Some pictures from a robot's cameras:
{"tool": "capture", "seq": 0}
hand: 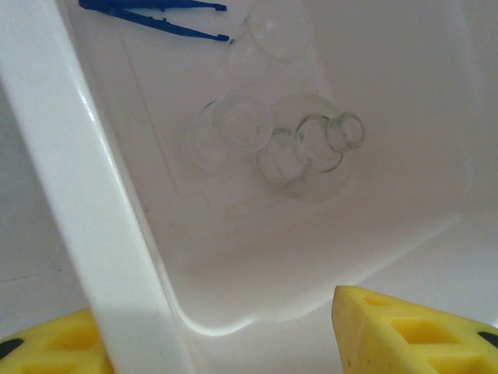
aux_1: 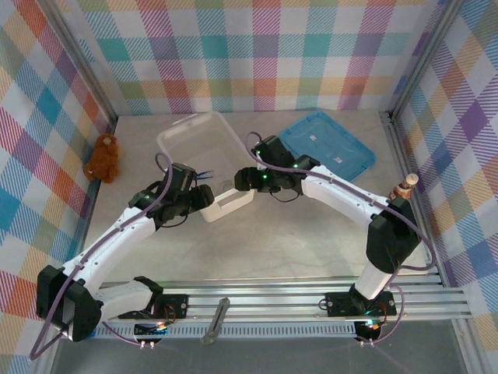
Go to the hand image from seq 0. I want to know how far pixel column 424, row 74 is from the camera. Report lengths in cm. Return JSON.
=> {"result_cm": 22.2}
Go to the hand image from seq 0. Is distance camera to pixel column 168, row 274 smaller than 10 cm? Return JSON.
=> {"result": false}
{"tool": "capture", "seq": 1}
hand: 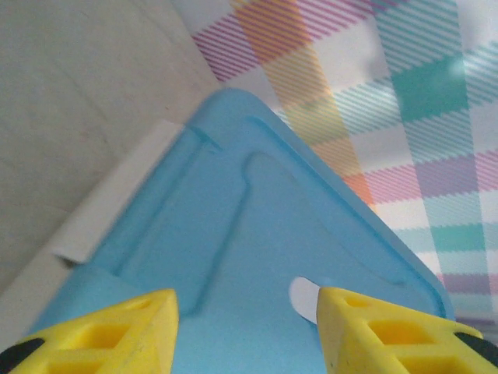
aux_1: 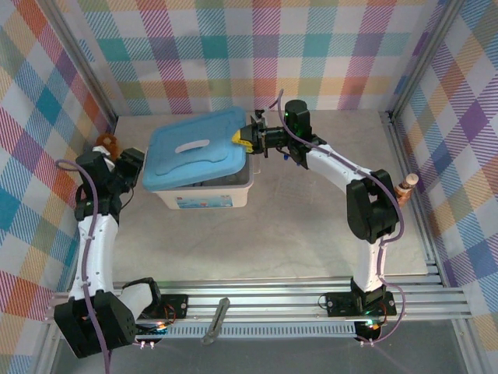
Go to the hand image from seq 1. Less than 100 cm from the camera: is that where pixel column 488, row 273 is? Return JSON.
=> {"result": true}
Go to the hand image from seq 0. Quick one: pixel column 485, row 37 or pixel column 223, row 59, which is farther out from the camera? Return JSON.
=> {"result": "pixel column 223, row 59"}
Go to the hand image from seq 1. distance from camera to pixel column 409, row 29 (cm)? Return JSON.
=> {"result_cm": 39.3}
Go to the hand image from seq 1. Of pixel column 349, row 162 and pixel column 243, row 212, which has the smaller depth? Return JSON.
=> {"result": "pixel column 243, row 212"}
